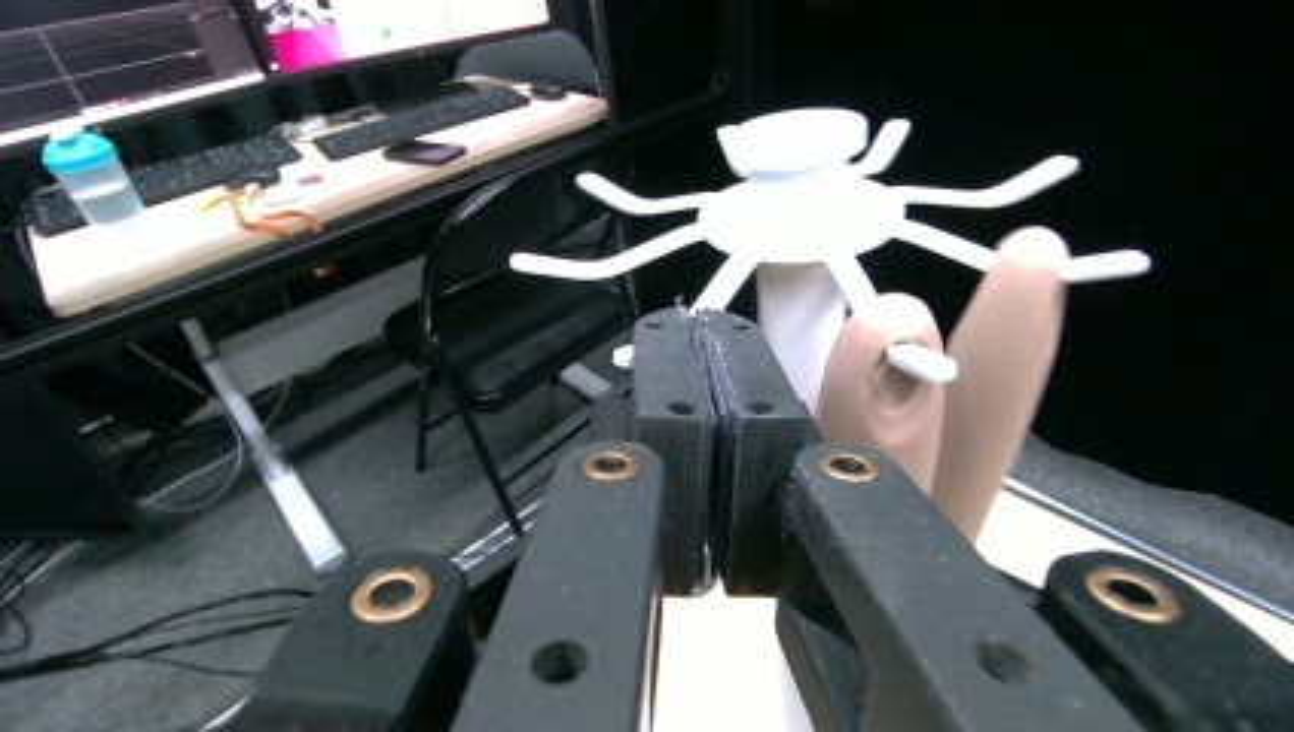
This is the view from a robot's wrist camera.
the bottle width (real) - 0.09 metres
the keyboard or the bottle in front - the bottle
